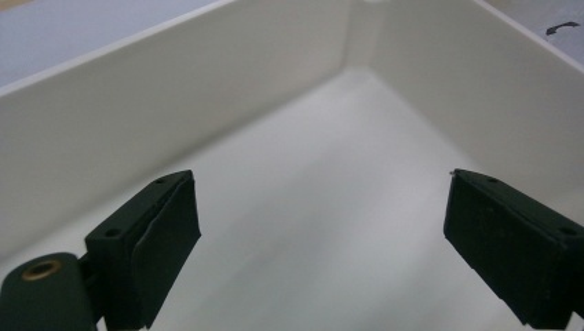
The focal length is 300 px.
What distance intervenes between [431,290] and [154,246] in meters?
0.151

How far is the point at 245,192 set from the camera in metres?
0.184

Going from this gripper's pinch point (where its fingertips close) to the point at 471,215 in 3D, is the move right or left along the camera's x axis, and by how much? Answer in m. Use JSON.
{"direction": "right", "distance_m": 0.041}

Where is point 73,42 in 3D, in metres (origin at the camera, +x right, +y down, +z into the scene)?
(-0.173, -0.098, 0.235)

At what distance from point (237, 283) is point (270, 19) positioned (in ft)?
0.472

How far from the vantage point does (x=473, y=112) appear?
0.581 ft

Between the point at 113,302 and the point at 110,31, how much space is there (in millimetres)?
250

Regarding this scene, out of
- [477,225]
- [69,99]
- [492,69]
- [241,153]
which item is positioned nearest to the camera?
[477,225]

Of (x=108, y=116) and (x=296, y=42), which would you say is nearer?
(x=108, y=116)

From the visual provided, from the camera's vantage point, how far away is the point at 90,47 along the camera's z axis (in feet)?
0.763

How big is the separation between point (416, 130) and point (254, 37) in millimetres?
125

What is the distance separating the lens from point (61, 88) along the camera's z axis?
121mm

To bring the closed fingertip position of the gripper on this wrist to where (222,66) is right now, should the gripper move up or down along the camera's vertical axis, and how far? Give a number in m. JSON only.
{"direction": "up", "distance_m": 0.062}

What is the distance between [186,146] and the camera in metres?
0.189

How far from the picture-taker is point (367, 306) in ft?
0.521

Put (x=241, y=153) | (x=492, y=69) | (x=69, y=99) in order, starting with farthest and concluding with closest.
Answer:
(x=241, y=153), (x=492, y=69), (x=69, y=99)

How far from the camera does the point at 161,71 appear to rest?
144mm

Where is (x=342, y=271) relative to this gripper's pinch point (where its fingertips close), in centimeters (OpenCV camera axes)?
(1.8, 5.1, 5.3)

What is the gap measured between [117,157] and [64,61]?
125mm

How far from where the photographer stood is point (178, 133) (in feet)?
0.585

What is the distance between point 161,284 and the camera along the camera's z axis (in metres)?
0.074

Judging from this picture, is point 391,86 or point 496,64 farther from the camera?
point 391,86

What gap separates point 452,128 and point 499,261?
140 millimetres

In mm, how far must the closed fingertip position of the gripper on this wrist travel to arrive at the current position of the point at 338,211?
73

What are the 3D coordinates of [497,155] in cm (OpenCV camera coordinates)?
(12.4, -0.6, 17.8)

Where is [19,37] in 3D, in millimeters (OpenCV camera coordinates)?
(-213, -100, 233)
